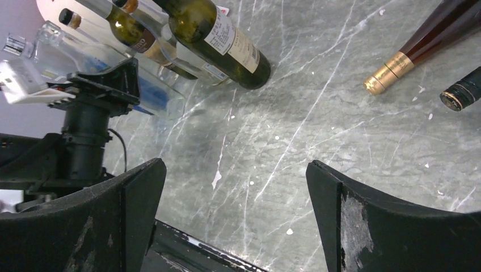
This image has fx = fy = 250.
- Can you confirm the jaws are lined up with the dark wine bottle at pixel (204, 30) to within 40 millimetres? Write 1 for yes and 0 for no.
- 0
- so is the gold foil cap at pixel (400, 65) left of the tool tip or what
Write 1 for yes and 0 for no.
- 0
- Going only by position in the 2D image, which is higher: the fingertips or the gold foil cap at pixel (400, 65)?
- the gold foil cap at pixel (400, 65)
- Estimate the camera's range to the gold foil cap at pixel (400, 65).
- 329 millimetres
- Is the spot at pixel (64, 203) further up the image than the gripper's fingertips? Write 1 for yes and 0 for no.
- 0
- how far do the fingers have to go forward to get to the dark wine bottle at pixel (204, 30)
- 241 millimetres
